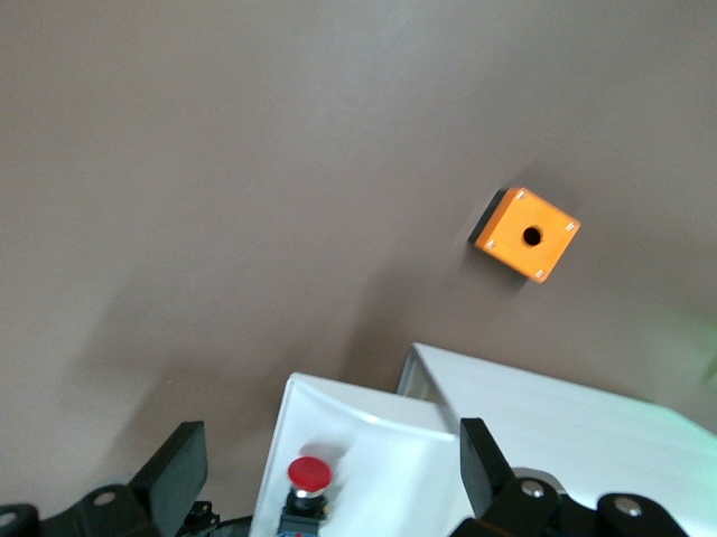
[request] Tell me the distance from the viewpoint to the orange box. If it isn't there, say "None".
[reply] ~452 millimetres
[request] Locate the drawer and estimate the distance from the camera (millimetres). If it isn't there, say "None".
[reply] None
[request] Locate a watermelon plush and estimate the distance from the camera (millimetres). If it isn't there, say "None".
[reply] None
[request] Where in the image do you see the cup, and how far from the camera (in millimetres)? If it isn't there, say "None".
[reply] None
[request] What is the distance between the camera and the surface at (239, 439)?
[reply] ~537 millimetres
